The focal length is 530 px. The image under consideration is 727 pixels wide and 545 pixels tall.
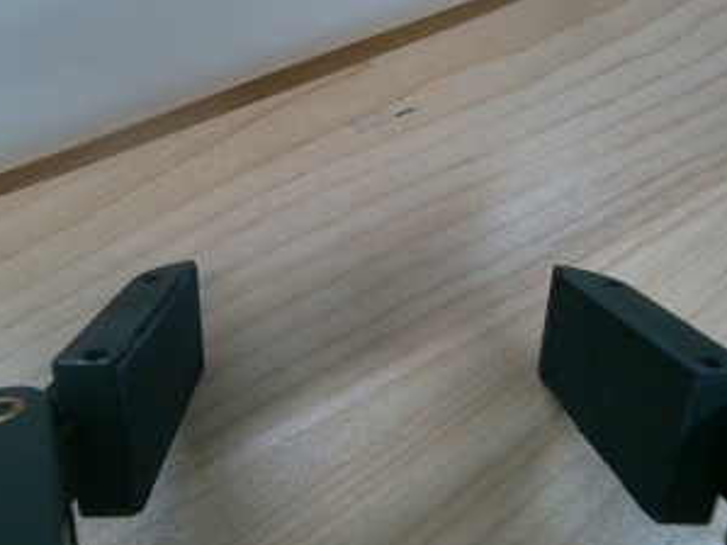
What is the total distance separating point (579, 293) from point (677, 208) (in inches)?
2.61

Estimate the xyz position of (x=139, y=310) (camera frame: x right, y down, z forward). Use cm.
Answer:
(-3.2, 0.5, 7.3)

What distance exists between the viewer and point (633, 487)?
0.071 m

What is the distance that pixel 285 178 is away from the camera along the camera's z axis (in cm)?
12.7

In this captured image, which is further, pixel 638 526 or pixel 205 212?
pixel 205 212

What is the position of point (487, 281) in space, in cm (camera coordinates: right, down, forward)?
(2.7, 0.2, 11.7)

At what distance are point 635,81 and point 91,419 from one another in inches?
6.22

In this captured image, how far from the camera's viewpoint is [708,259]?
12.4cm

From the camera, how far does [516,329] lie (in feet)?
0.367

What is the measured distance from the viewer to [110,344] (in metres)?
0.065

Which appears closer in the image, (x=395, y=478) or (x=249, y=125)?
(x=395, y=478)

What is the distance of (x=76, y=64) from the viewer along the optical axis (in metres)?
0.100

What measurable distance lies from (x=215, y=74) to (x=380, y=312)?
0.068 m

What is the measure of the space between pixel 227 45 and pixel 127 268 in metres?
0.055

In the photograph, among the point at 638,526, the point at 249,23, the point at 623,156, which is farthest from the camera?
the point at 623,156

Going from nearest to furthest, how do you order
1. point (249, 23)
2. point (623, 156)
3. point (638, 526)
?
point (638, 526) → point (249, 23) → point (623, 156)

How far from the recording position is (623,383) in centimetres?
7.2

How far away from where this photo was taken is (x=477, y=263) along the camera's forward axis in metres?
0.119

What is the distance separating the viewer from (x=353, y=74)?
0.146 meters

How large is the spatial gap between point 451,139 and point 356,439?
79mm

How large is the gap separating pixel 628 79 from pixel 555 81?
21 mm

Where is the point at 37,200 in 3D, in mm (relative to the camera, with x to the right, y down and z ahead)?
(-78, -17, 119)
